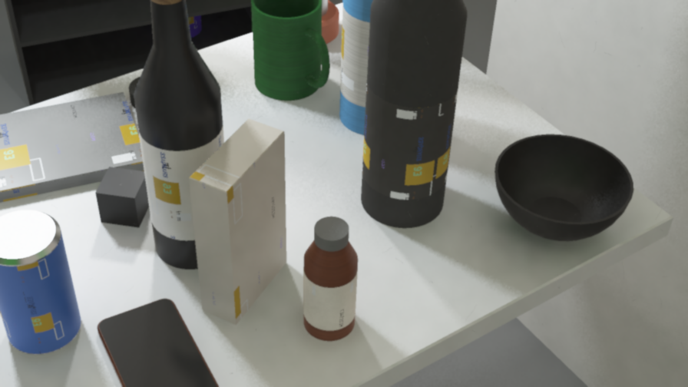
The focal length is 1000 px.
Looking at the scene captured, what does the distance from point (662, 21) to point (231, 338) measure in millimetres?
731

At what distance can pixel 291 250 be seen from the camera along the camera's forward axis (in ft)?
3.277

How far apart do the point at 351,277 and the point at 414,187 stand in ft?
0.520

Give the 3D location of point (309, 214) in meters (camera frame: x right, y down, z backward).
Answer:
(-0.036, 0.022, -1.039)

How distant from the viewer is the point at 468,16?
2.619 metres

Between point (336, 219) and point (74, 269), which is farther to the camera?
point (74, 269)

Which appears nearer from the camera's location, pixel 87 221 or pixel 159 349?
pixel 159 349

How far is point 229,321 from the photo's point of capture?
92.5cm

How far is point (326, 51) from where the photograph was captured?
1.120m

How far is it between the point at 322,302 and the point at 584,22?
72.6 cm

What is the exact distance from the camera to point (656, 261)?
146.6 centimetres

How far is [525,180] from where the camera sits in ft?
3.494

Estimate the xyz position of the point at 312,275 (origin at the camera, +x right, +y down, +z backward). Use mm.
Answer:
(-28, 71, -864)

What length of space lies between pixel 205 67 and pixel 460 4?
233mm

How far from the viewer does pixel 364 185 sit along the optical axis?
102.8 centimetres

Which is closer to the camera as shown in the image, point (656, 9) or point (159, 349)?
point (159, 349)

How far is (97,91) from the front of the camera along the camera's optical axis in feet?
3.900
